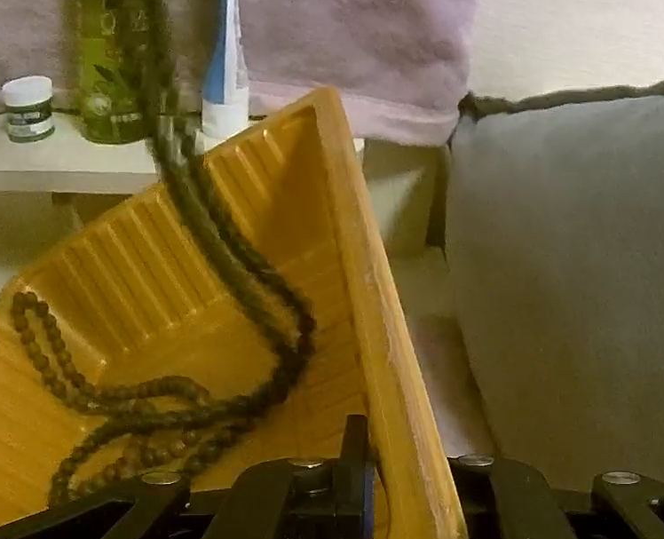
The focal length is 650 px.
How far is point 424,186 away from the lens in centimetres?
44.0

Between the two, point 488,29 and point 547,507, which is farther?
point 488,29

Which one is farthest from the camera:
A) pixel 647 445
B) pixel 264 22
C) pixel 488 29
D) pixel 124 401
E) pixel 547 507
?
pixel 488 29

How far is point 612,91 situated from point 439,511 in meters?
0.28

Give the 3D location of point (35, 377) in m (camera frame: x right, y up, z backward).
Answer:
(-0.147, -0.053, -0.300)

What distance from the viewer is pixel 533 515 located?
0.08 m

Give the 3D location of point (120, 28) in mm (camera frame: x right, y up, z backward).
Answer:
(-115, 128, -326)

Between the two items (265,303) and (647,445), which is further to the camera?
(265,303)

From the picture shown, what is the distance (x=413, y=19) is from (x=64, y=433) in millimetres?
296

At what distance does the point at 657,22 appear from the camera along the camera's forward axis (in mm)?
415

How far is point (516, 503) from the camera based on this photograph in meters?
0.08

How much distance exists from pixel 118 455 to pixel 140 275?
0.328 feet

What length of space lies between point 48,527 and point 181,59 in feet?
1.15

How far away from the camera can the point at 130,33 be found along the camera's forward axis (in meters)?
0.33

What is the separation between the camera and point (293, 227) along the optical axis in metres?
0.32

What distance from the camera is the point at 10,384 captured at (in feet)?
0.91

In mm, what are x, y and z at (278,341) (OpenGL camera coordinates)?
(-24, -31, -289)

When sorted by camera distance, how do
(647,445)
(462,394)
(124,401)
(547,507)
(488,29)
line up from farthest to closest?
(488,29)
(462,394)
(124,401)
(647,445)
(547,507)

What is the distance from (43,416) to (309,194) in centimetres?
16.6

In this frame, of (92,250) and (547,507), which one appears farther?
(92,250)

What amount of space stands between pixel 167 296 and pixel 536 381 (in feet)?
0.61

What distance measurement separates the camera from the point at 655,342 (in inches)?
8.48

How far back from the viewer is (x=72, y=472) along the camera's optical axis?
257 millimetres
